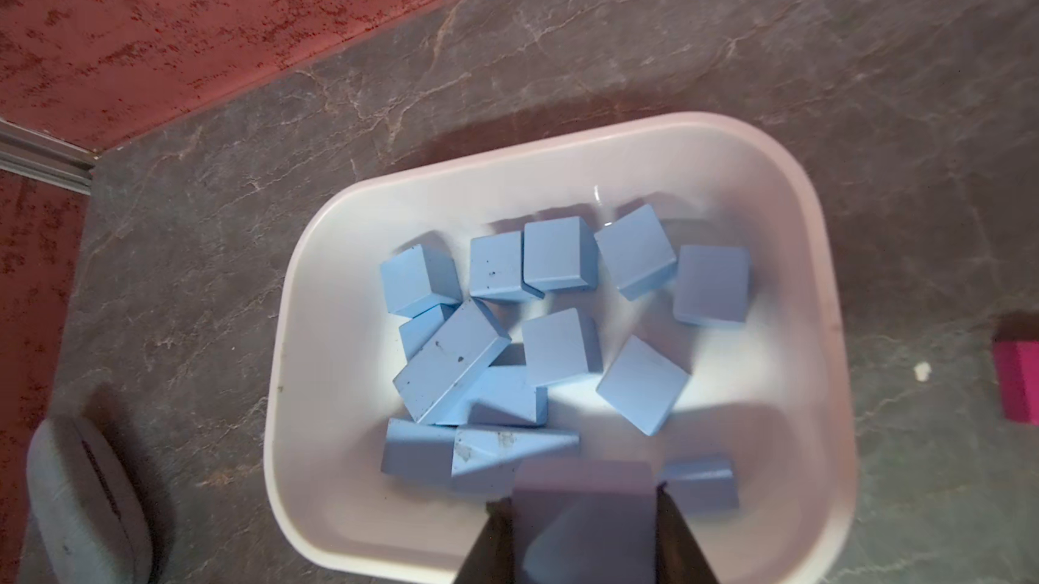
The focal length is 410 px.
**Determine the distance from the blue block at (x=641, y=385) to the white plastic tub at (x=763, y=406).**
approx 0.06 m

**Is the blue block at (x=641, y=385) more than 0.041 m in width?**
No.

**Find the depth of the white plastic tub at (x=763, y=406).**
0.18 m.

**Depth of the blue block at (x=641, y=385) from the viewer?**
0.18 m or so.

